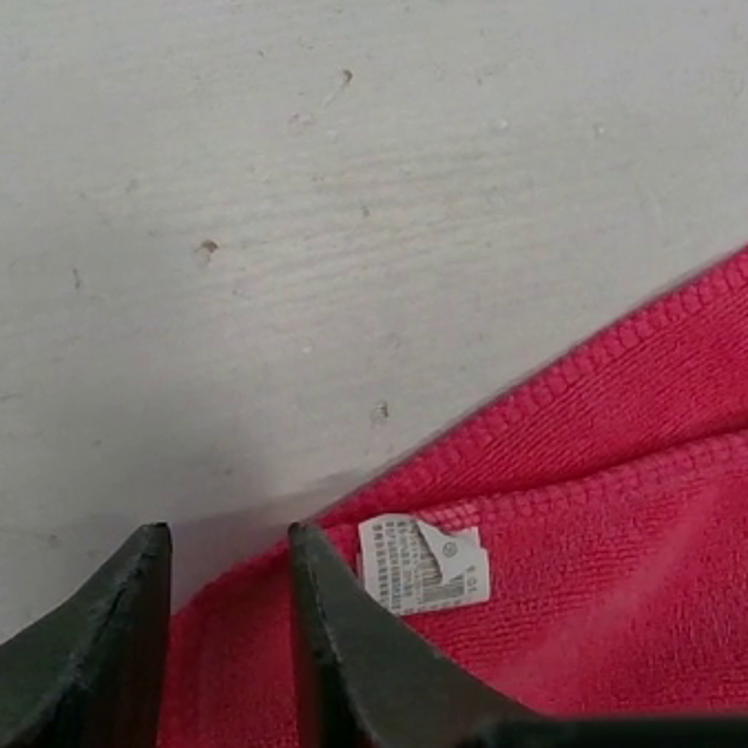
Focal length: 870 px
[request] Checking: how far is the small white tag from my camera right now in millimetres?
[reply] 161 millimetres
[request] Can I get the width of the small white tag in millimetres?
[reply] 25 millimetres
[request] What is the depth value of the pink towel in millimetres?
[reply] 177 millimetres
